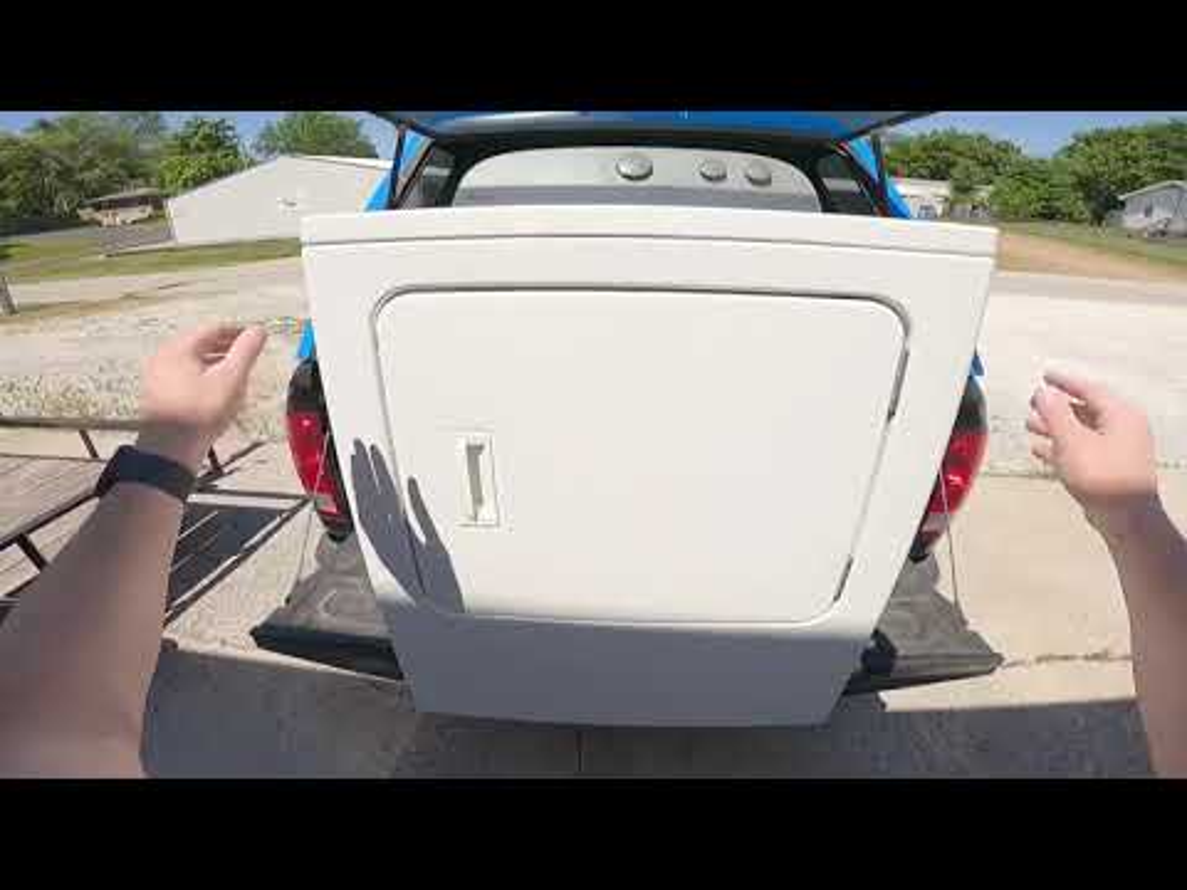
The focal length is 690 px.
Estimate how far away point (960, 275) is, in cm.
54.8
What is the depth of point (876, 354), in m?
0.57
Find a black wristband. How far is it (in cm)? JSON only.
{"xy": [147, 473], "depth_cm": 48.7}
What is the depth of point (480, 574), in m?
0.69
